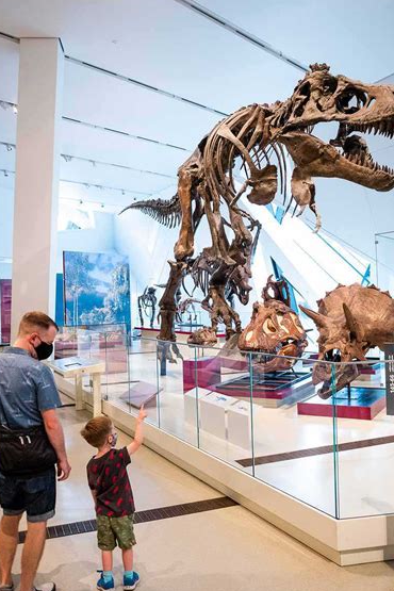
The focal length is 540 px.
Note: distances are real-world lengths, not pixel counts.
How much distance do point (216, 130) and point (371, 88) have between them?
6.71 feet

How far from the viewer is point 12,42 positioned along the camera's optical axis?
8713mm

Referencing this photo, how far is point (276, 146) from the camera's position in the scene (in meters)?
5.75

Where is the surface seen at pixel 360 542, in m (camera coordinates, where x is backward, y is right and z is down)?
(-2.82, 0.87, 1.31)

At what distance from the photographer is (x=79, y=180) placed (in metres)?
17.1

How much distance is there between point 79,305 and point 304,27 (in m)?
8.60

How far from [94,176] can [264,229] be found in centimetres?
608

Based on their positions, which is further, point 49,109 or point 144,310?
point 144,310

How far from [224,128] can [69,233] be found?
15.1 meters

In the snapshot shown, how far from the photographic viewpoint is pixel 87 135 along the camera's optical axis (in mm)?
12924

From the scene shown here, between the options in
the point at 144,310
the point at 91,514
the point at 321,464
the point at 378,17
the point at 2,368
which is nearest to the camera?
the point at 2,368

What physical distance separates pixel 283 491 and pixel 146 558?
35.6 inches

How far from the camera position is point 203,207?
6.31m

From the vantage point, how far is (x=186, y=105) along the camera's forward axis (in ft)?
36.5

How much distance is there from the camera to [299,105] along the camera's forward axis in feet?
15.2

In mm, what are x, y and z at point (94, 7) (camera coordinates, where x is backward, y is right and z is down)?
(-7763, -1467, -4106)

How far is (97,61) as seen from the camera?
9.28m

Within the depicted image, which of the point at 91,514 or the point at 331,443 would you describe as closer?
the point at 331,443

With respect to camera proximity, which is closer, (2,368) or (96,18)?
(2,368)

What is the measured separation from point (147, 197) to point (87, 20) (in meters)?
11.2

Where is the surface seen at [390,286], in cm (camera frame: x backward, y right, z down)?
(-911, 329, -14)

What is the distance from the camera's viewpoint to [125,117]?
1176cm

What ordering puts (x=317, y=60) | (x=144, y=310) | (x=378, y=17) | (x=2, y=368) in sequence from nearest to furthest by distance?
(x=2, y=368) < (x=378, y=17) < (x=317, y=60) < (x=144, y=310)
